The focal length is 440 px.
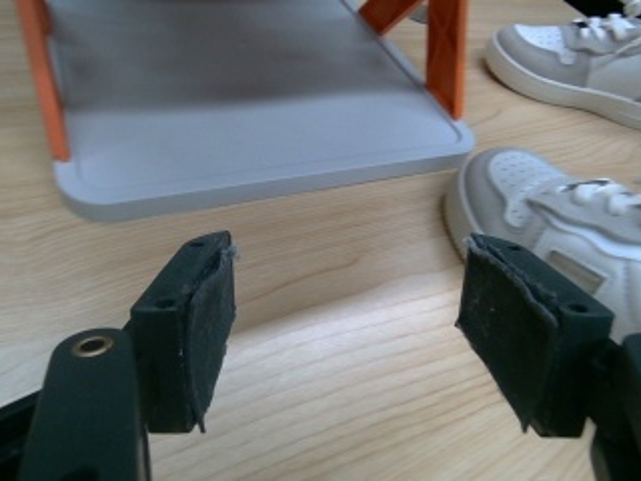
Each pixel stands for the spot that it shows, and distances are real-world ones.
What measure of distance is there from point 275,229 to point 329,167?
4.9cm

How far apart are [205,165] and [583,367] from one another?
0.622 feet

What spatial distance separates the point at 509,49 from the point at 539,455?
30.6 cm

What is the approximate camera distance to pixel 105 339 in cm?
6.5

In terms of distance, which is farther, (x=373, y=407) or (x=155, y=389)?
(x=373, y=407)

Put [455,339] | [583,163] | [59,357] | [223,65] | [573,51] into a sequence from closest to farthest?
[59,357]
[455,339]
[223,65]
[583,163]
[573,51]

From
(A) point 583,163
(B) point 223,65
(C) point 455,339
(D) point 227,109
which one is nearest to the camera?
(C) point 455,339

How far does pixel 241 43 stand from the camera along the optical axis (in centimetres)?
29.7

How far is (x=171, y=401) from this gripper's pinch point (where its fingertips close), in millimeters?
57

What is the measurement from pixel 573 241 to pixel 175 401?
0.176 metres

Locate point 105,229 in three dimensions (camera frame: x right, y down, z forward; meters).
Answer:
(-0.097, -0.005, 0.192)

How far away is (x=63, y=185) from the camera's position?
187 millimetres

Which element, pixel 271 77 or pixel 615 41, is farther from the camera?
pixel 615 41

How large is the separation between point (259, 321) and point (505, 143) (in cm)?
22.9

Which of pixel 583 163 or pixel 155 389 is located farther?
pixel 583 163

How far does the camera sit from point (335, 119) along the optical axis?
0.872 feet

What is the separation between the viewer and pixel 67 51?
0.810ft

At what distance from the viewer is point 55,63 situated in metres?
0.237

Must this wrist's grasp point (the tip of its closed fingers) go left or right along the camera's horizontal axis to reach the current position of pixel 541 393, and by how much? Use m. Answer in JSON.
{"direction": "right", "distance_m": 0.030}

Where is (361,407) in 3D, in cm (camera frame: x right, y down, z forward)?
(1.6, 6.6, 17.1)

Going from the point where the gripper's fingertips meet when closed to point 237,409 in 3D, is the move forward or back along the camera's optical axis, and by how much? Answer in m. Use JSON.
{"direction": "forward", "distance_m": 0.045}

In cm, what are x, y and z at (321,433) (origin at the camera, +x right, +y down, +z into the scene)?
(0.0, 7.2, 16.1)

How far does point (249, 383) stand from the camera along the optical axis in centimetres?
16.6

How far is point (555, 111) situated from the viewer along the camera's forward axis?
361 mm

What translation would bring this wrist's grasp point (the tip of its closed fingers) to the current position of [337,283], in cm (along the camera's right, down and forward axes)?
(0.2, 1.3, 9.1)

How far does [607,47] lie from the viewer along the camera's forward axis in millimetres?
336

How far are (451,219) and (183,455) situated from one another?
0.558 feet
